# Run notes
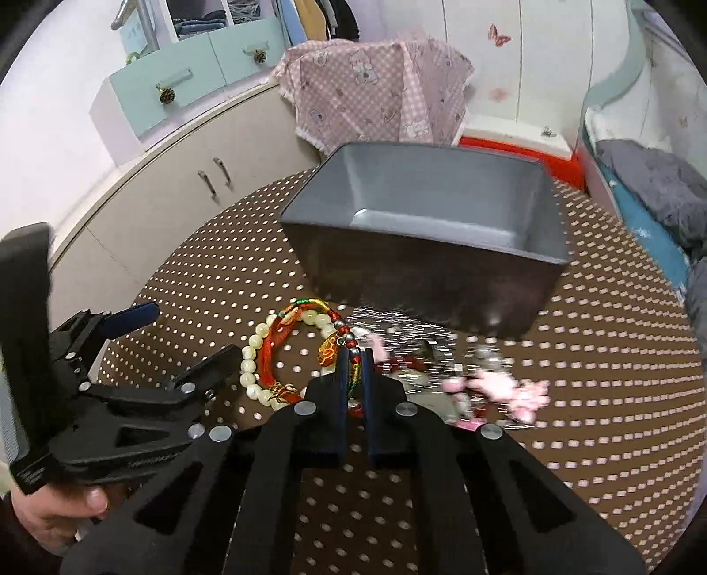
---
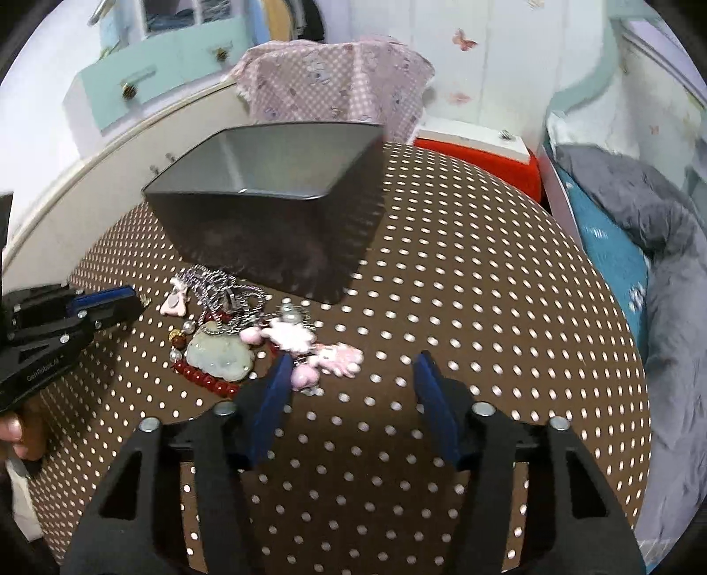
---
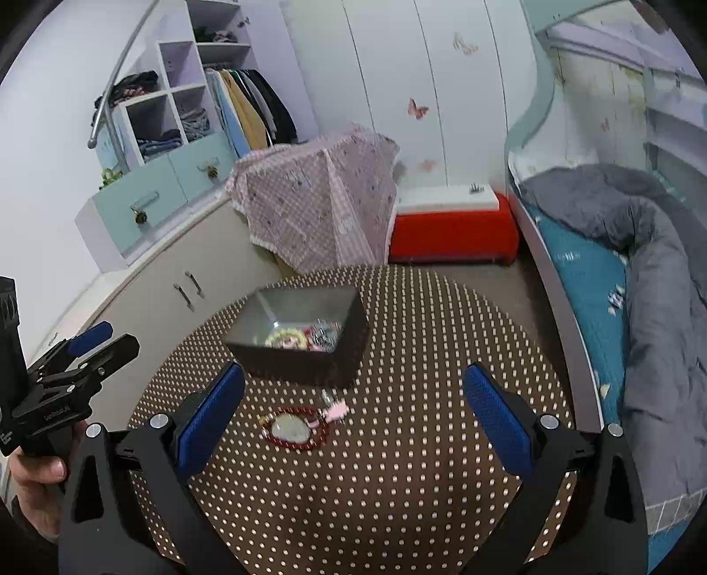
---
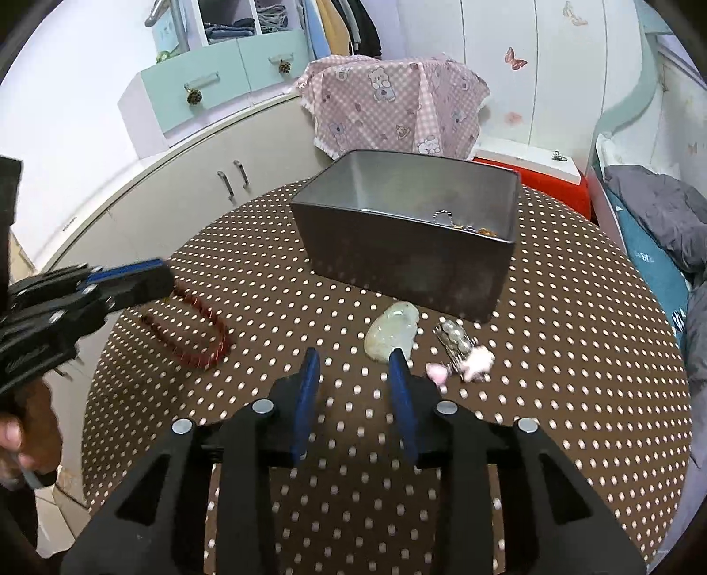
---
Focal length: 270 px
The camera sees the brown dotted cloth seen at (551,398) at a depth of 11.9 cm.
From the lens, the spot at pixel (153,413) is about 14.9 cm away.
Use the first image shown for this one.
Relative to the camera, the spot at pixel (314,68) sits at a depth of 72.7 cm.
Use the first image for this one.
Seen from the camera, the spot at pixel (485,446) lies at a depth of 5.5 cm.
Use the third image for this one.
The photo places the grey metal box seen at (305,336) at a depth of 34.4 cm.
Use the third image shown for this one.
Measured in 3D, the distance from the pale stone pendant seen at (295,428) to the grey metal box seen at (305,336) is 12.7 cm.
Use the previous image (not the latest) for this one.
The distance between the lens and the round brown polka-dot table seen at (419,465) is 19.4 cm.
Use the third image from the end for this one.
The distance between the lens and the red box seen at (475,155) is 105.0 cm.
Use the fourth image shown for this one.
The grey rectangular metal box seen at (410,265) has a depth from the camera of 16.0 cm.
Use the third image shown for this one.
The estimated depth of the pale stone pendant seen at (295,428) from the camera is 24.3 cm.
